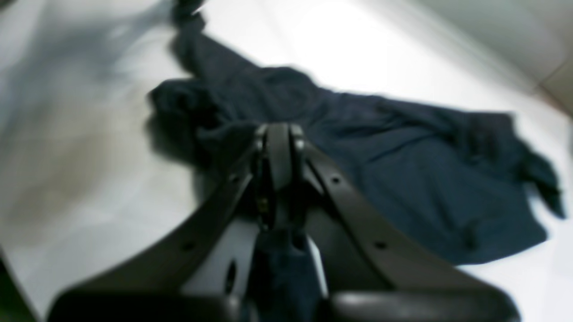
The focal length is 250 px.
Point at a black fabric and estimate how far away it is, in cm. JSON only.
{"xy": [438, 162], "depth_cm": 32.8}
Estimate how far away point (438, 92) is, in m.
0.411
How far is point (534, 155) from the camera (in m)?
0.356
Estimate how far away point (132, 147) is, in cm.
25.6
